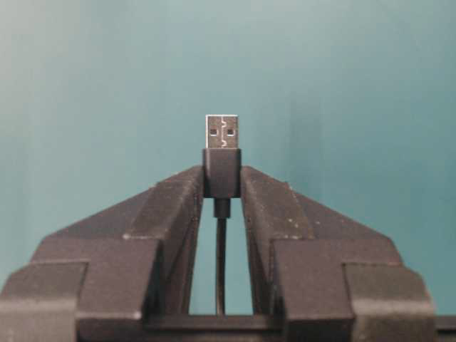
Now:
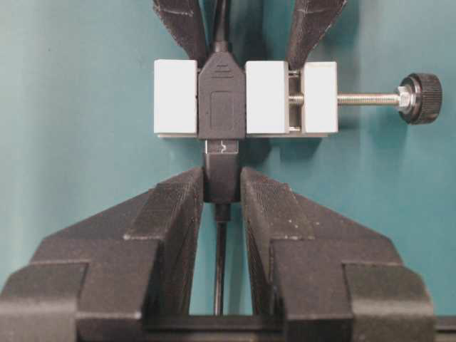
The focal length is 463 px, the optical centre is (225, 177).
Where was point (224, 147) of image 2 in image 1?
moved
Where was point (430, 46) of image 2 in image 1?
out of view
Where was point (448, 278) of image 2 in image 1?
[382, 32]
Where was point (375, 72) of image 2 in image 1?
out of view
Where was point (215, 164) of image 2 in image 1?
moved
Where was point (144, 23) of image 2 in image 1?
out of view
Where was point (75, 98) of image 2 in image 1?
out of view
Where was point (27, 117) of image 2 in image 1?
out of view
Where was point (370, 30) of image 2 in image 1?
out of view
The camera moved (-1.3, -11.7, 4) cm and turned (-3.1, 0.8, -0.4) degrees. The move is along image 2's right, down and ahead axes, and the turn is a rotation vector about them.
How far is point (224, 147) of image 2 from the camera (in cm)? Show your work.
In image 1: it moved, so can't triangulate
Depth by eye ≈ 16.7 cm
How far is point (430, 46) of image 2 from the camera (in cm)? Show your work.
In image 1: out of view, so can't triangulate
Depth by eye ≈ 17.4 cm
